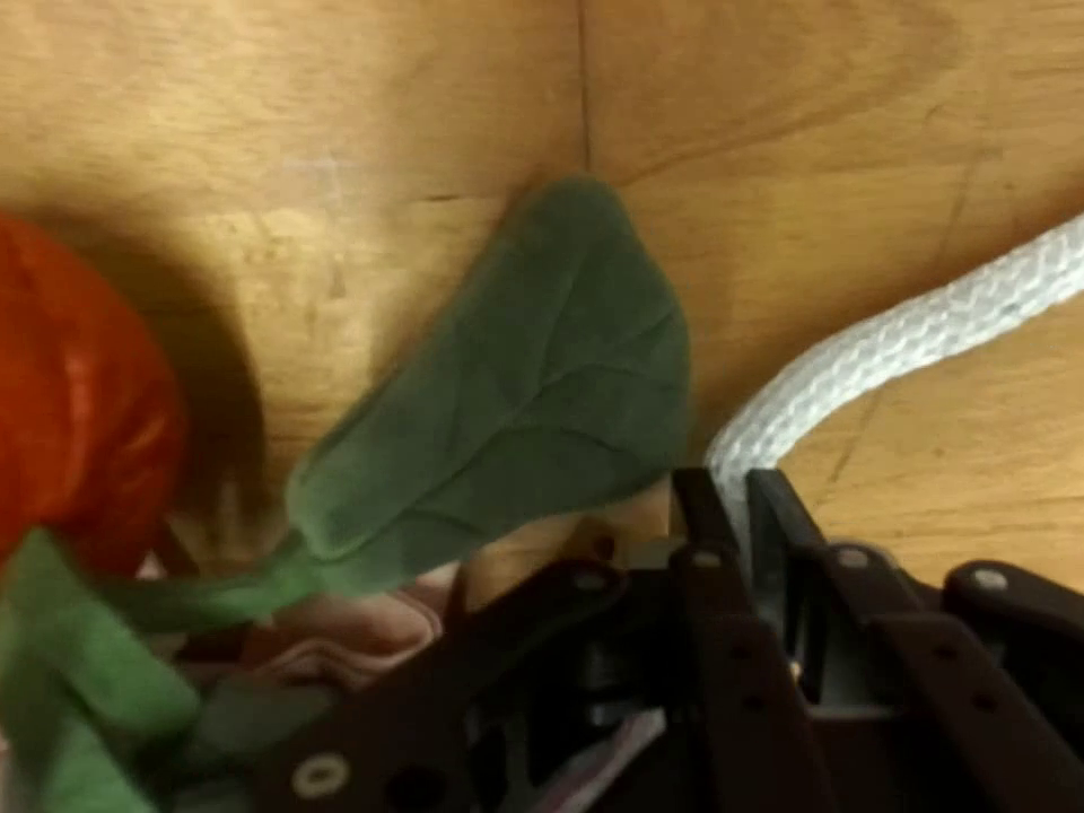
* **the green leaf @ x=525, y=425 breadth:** 4.5 cm.
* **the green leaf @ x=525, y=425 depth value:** 15.1 cm.
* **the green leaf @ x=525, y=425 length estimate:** 7.7 cm.
